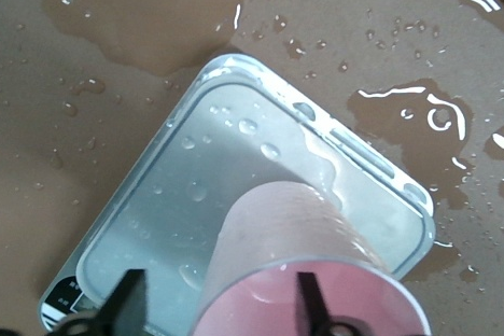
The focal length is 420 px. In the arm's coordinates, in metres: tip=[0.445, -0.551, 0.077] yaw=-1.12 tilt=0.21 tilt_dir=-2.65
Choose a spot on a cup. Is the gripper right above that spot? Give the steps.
Cup: at (282, 231)
Going straight down, the gripper lands at: (220, 306)
Gap right in the picture ≈ 0.023 m
Gap up in the picture ≈ 0.040 m
Picture right, in the arm's axes = (cos(yaw), sin(yaw)) = (cos(-1.12), sin(-1.12)) = (0.436, -0.900)
Picture up, in the arm's axes = (-sin(yaw), cos(yaw)) = (0.900, 0.436)
Move = gap right × picture right + gap up × picture up = 0.023 × (0.436, -0.900) + 0.040 × (0.900, 0.436) = (0.046, -0.003) m
Goal = tip + move = (0.445, -0.551) + (0.046, -0.003) = (0.491, -0.554) m
Distance to move = √(0.046² + (-0.003)²) = 0.046 m
Lined up (within 0.02 m)? 0.046 ≥ 0.02, so no
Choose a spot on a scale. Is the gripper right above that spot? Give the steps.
Scale: at (241, 130)
Going straight down, the gripper lands at: (220, 306)
Gap right in the picture ≈ 0.010 m
Gap up in the picture ≈ 0.059 m
Picture right, in the arm's axes = (cos(yaw), sin(yaw)) = (cos(-1.12), sin(-1.12)) = (0.436, -0.900)
Picture up, in the arm's axes = (-sin(yaw), cos(yaw)) = (0.900, 0.436)
Move = gap right × picture right + gap up × picture up = 0.010 × (0.436, -0.900) + 0.059 × (0.900, 0.436) = (0.057, 0.017) m
Goal = tip + move = (0.445, -0.551) + (0.057, 0.017) = (0.502, -0.534) m
Distance to move = √(0.057² + 0.017²) = 0.059 m
Lined up (within 0.02 m)? 0.059 ≥ 0.02, so no
